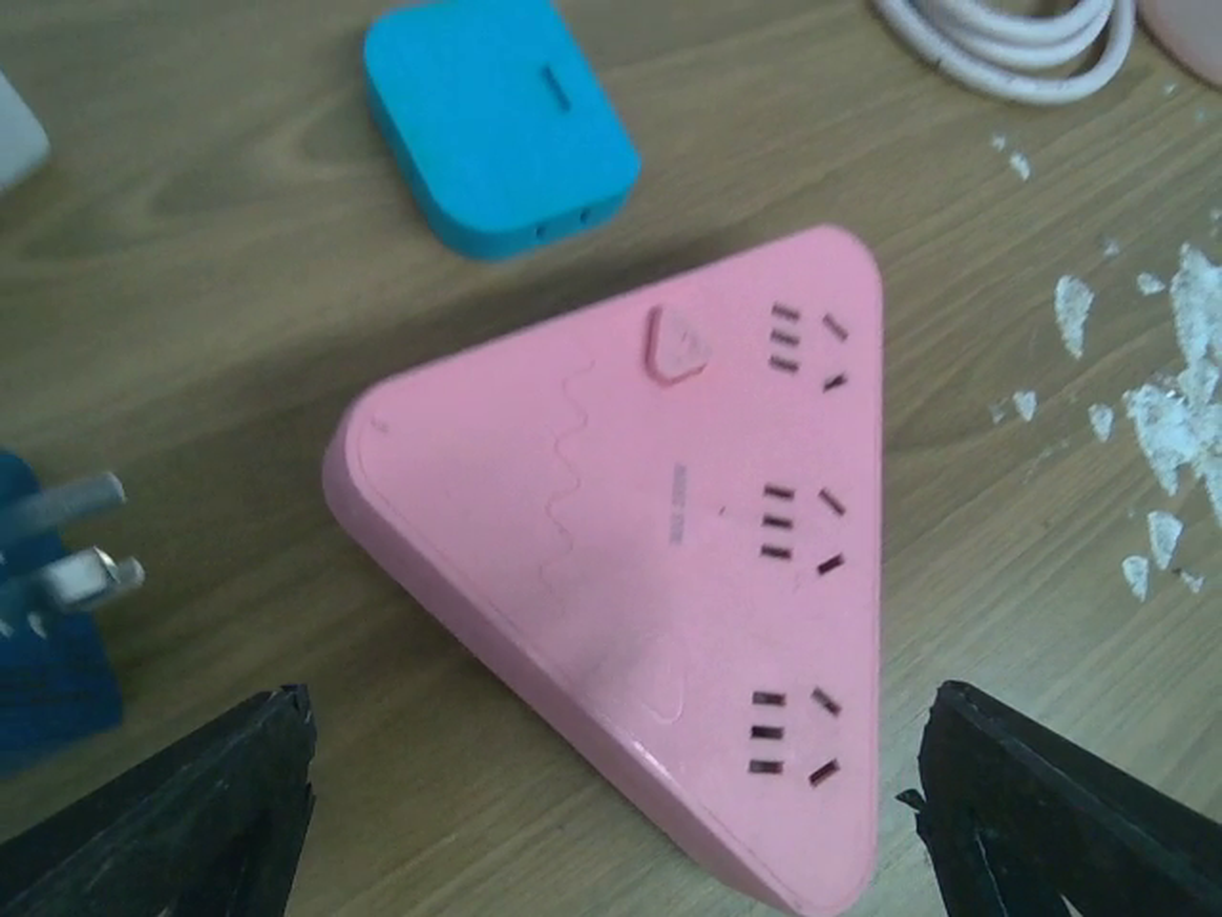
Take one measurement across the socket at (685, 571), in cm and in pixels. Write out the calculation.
Actual size: about 10.4 cm
Edge pixels: (386, 571), (881, 571)
Apparent size = 881 - 386 = 495 px
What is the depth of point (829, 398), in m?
0.168
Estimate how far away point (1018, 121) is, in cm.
24.9
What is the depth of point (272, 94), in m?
0.189
